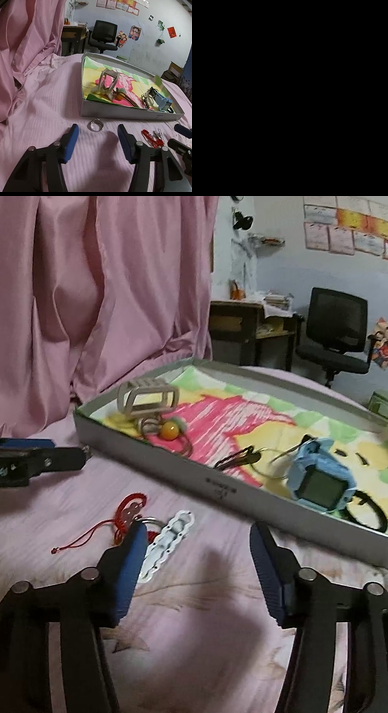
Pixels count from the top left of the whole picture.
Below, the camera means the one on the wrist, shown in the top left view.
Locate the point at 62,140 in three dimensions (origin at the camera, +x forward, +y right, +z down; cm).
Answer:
(7.7, -3.4, 4.3)

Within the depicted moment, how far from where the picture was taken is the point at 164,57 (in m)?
1.875

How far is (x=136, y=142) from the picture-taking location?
0.232 feet

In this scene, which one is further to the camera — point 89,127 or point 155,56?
point 155,56

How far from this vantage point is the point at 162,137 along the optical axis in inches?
5.09

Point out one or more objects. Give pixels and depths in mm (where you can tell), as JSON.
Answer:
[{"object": "grey tray", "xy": [129, 113], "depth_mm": 139}, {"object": "silver ring", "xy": [96, 126]}, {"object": "black office chair", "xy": [103, 36], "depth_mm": 1514}, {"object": "desk", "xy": [72, 38], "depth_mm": 753}]

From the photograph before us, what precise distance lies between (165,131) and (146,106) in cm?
7.8

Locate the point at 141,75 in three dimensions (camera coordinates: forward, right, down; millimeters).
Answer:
(368, 203, -98)

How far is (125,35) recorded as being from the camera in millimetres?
1646

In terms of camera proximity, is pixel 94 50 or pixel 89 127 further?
pixel 94 50

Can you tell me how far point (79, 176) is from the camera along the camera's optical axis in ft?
0.209

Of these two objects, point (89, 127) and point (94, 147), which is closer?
point (94, 147)

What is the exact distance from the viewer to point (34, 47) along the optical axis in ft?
1.420

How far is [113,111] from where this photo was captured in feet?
0.428

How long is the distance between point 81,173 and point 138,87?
27.5cm

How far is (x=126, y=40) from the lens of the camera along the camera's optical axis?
5.636 ft

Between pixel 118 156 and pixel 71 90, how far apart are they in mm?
147

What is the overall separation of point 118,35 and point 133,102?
2.052m
